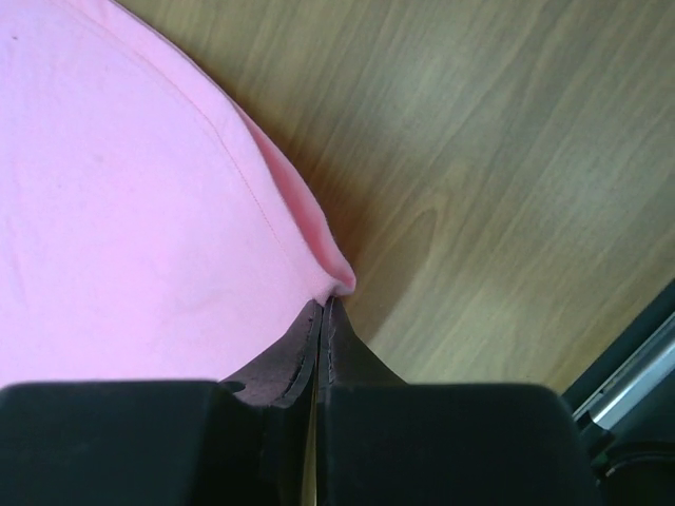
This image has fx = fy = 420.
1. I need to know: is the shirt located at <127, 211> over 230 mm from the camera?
Yes
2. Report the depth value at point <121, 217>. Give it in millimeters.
289
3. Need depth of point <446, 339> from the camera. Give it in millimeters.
242
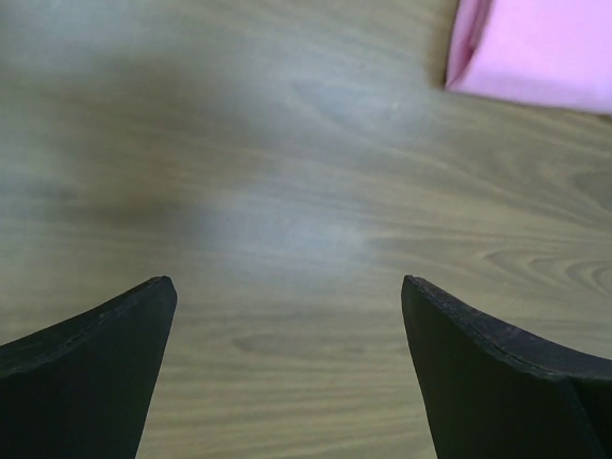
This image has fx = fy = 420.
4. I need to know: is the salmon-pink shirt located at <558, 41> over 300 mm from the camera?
No
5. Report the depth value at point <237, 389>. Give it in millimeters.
239
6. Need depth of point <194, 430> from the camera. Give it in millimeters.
237
